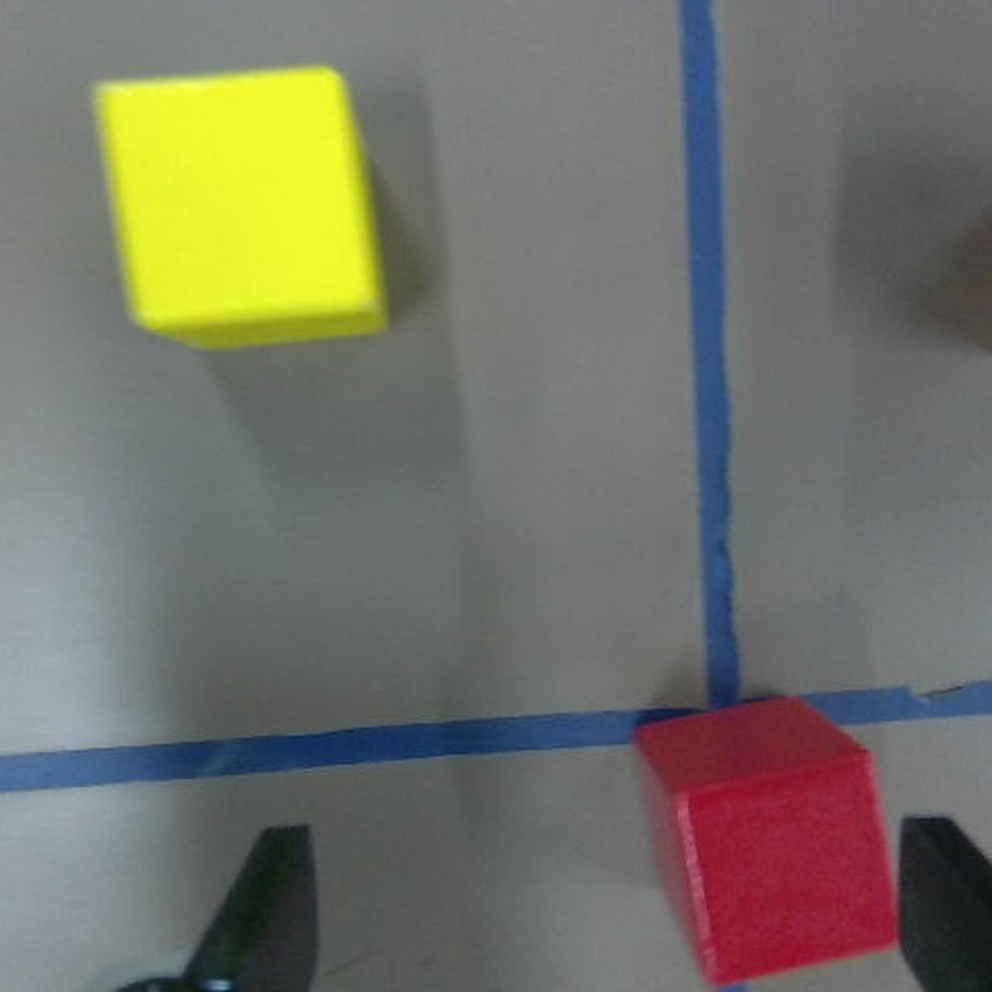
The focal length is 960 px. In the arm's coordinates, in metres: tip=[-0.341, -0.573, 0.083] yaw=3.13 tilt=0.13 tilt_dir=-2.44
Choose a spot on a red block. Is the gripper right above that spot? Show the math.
Red block: at (763, 804)
Going straight down, the gripper lands at: (536, 700)
Error right in the picture ≈ 0.046 m
Error up in the picture ≈ -0.014 m
Picture right, in the arm's axes = (cos(yaw), sin(yaw)) = (cos(3.13), sin(3.13)) = (-1.000, 0.012)
Picture up, in the arm's axes = (-sin(yaw), cos(yaw)) = (-0.012, -1.000)
Move = error right × picture right + error up × picture up = 0.046 × (-1.000, 0.012) + (-0.014) × (-0.012, -1.000) = (-0.046, 0.015) m
Target = tip + move = (-0.341, -0.573) + (-0.046, 0.015) = (-0.387, -0.558) m
Distance to move = √((-0.046)² + 0.015²) = 0.048 m
Lined up (within 0.02 m)? 0.048 ≥ 0.02, so no
